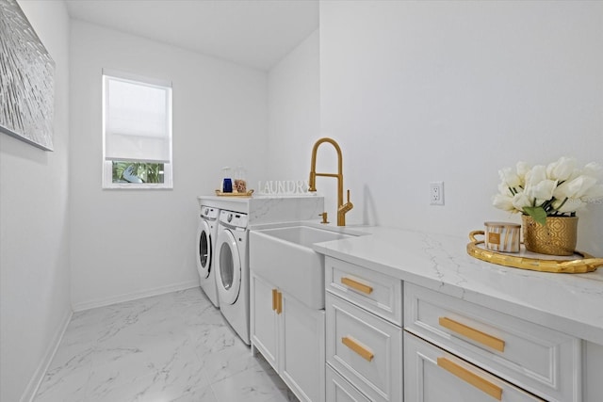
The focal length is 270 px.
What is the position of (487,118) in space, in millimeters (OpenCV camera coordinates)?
(822, -366, 1179)

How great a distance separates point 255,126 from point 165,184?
1.29 m

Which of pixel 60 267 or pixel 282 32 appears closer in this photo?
pixel 60 267

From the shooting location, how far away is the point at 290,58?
2998 millimetres

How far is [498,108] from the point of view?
1142mm

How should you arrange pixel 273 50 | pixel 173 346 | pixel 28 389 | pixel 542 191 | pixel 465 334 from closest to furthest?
pixel 465 334 < pixel 542 191 < pixel 28 389 < pixel 173 346 < pixel 273 50

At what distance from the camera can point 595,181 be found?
0.75 metres

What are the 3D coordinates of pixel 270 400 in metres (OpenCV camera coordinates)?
(-0.16, 1.04, 1.39)

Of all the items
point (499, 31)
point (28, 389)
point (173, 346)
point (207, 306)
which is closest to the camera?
point (499, 31)

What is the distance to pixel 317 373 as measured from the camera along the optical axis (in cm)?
113

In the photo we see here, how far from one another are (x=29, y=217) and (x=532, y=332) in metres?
2.09

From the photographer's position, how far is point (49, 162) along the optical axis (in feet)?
5.69

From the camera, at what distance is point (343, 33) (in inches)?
76.7

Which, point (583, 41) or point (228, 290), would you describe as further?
point (228, 290)

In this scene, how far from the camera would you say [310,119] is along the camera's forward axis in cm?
268

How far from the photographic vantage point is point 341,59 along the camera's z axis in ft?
6.48

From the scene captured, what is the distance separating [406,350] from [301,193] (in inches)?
76.5

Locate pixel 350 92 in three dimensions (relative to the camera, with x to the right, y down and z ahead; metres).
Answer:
(0.35, -0.77, 1.90)

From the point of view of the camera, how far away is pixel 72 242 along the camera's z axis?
2398 mm

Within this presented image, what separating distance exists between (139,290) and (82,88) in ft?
6.45

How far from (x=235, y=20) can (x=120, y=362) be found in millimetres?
2827

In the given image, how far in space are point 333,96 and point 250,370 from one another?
6.45 ft

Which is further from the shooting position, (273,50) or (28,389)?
(273,50)
